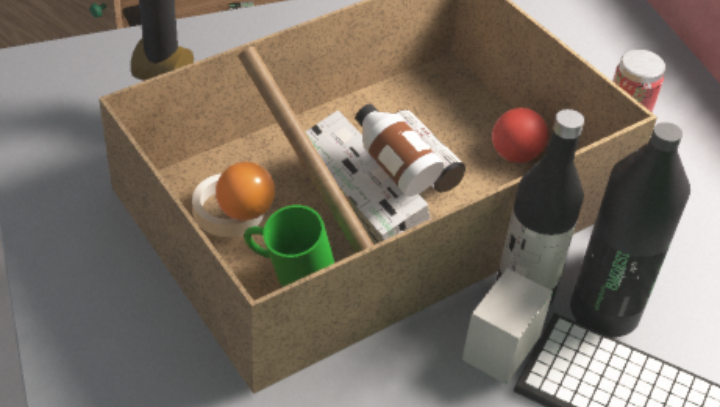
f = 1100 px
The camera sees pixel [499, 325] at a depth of 130 centimetres.
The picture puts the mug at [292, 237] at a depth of 143 centimetres.
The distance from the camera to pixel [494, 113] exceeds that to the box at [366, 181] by 23 centimetres.
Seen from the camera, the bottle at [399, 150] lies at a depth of 140 centimetres.
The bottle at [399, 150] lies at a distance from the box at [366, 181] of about 8 centimetres.
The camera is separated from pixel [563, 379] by 135 centimetres.
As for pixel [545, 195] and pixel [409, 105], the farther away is pixel [409, 105].
